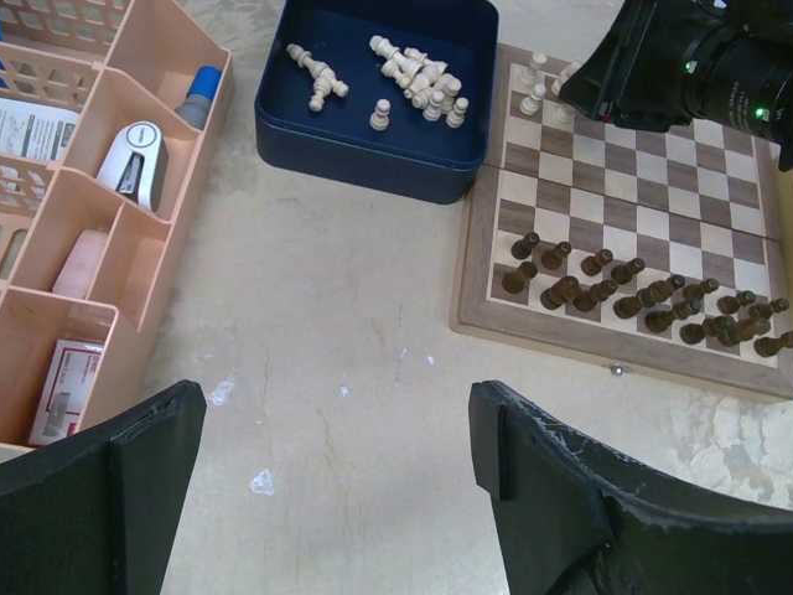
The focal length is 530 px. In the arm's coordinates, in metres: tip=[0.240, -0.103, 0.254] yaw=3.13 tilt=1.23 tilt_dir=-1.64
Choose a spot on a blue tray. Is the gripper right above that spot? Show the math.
Blue tray: pixel (415, 160)
Spot straight below the gripper: (305, 470)
Gap right in the picture ≈ 0.071 m
Gap up in the picture ≈ 0.223 m
Picture right, in the arm's axes = (cos(yaw), sin(yaw)) = (cos(3.13), sin(3.13)) = (-1.000, 0.012)
Picture up, in the arm's axes = (-sin(yaw), cos(yaw)) = (-0.012, -1.000)
Move = gap right · picture right + gap up · picture up = 0.071 · (-1.000, 0.012) + 0.223 · (-0.012, -1.000) = (-0.074, -0.222) m
New position = tip + move = (0.240, -0.103) + (-0.074, -0.222) = (0.166, -0.325) m
Distance to move = √((-0.074)² + (-0.222)²) = 0.234 m
Lined up (within 0.02 m)? 0.234 ≥ 0.02, so no
